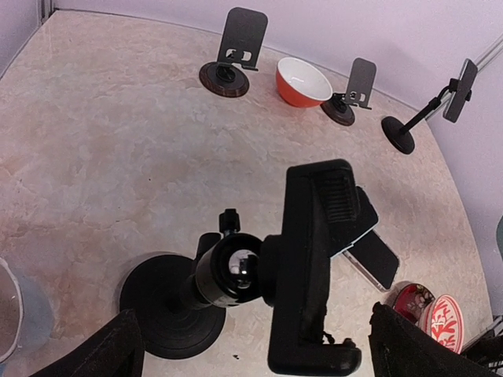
left or right for the clamp cradle
=> right
Up or down in the image to point at the clamp cradle?
=> up
